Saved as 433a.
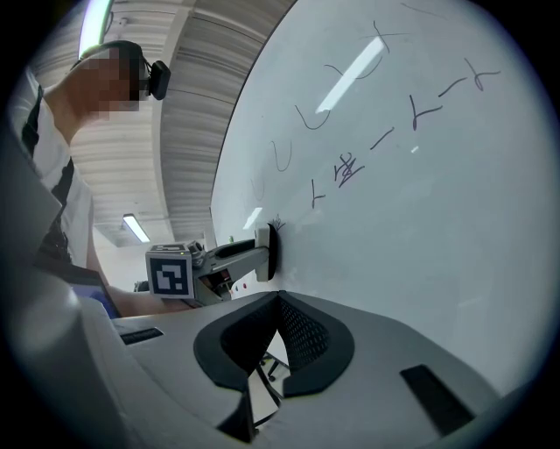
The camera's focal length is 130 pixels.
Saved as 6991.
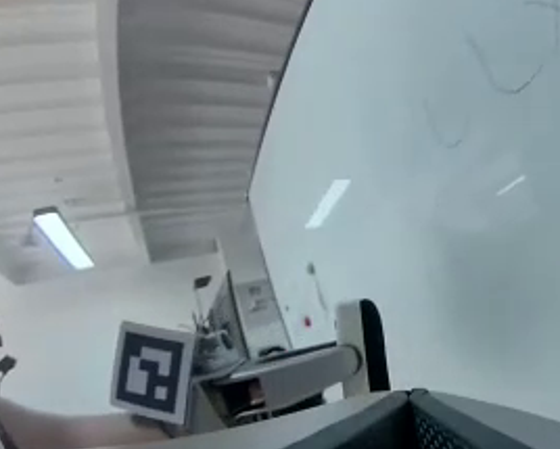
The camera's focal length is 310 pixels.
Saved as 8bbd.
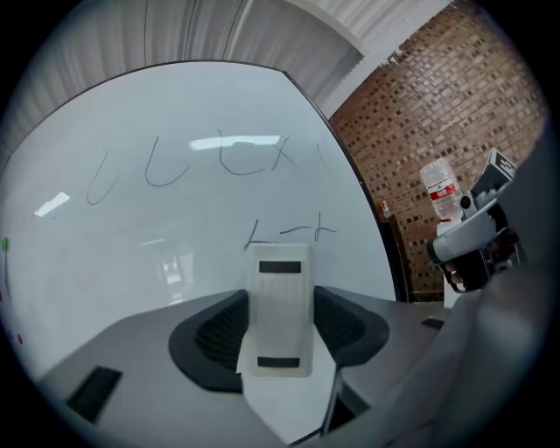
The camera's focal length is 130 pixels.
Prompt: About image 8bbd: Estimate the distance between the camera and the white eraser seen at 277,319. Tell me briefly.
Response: The depth is 97 mm.

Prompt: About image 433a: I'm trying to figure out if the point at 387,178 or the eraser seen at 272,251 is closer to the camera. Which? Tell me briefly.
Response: The closer one is the point at 387,178.

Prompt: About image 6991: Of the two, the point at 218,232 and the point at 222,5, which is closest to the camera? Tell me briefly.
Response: Pretty sure it's the point at 222,5.

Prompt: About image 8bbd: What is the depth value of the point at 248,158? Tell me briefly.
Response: I'd estimate 160 mm.

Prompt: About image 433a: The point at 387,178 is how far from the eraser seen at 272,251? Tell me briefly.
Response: Around 215 mm, point to point.

